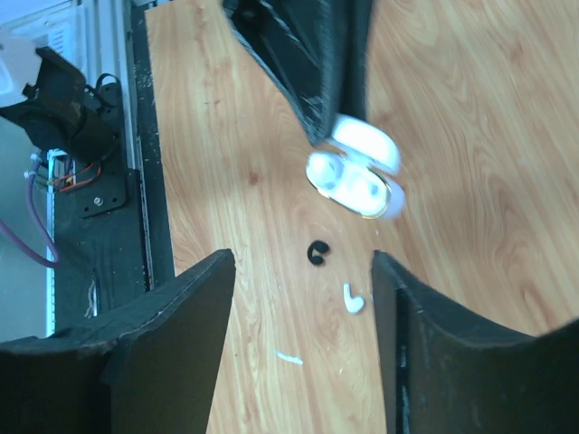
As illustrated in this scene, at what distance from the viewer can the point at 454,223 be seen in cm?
40.2

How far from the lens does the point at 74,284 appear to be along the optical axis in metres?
0.48

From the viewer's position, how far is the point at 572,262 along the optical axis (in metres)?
0.36

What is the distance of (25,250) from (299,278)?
0.34 meters

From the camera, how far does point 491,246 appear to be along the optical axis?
0.39 metres

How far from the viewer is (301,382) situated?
0.39m

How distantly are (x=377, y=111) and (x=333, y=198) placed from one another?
303 millimetres

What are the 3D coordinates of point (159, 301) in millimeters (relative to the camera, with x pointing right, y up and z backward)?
(-32, -21, -97)

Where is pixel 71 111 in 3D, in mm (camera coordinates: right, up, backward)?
(-237, 116, -437)

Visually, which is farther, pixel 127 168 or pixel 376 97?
pixel 127 168

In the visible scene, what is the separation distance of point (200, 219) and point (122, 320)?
1.307ft

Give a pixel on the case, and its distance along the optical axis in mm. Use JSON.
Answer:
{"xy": [356, 177], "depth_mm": 192}

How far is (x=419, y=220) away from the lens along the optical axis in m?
0.41

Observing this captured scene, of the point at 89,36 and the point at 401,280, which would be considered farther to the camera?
the point at 89,36

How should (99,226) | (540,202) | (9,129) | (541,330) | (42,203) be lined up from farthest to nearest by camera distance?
1. (9,129)
2. (42,203)
3. (99,226)
4. (540,202)
5. (541,330)

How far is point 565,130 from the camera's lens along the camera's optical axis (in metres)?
0.40

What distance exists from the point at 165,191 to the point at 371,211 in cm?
37.5

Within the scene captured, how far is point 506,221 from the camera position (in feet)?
1.28
